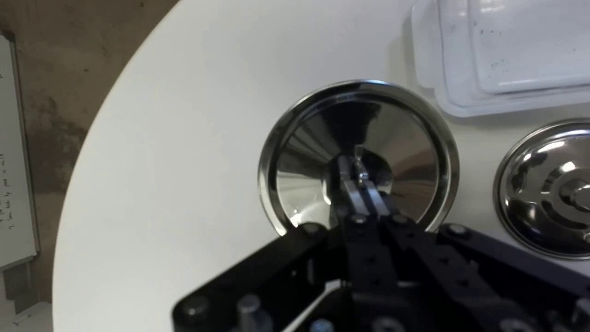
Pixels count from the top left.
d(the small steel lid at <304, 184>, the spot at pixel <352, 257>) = 8.8 cm.
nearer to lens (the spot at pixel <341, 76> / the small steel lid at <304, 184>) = The small steel lid at <304, 184>.
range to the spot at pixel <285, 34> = 26.5 cm.
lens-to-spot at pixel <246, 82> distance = 28.0 cm.
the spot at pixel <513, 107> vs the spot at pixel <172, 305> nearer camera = The spot at pixel <513, 107>.
